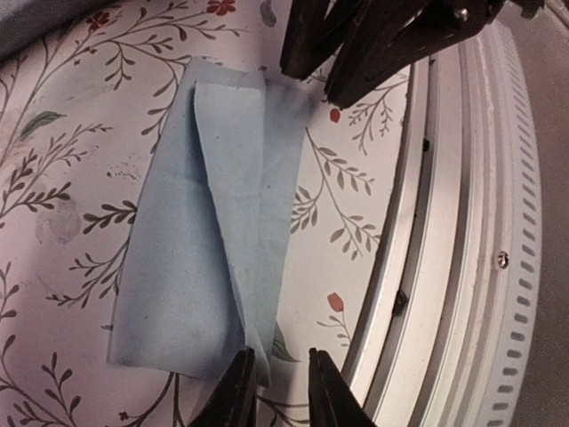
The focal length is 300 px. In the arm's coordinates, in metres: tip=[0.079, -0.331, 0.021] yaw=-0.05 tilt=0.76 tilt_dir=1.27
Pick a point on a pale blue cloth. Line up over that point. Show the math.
Pale blue cloth: pixel (204, 264)
Where the gripper would land: (274, 354)
Gap right in the picture ~ -0.028 m
Gap up in the picture ~ 0.034 m
Picture right, in the arm's axes = (cos(yaw), sin(yaw)) = (cos(-0.05), sin(-0.05)) = (0.999, -0.050)
Picture up, in the arm's axes = (-sin(yaw), cos(yaw)) = (0.050, 0.999)
Move = gap right * picture right + gap up * picture up = -0.028 * (0.999, -0.050) + 0.034 * (0.050, 0.999) = (-0.026, 0.035) m
Target = tip + move = (0.079, -0.331) + (-0.026, 0.035) = (0.053, -0.296) m
Length of the move = sqrt((-0.026)**2 + 0.035**2) = 0.044 m
Lined up before the move (within 0.02 m)? 0.044 >= 0.02, so no
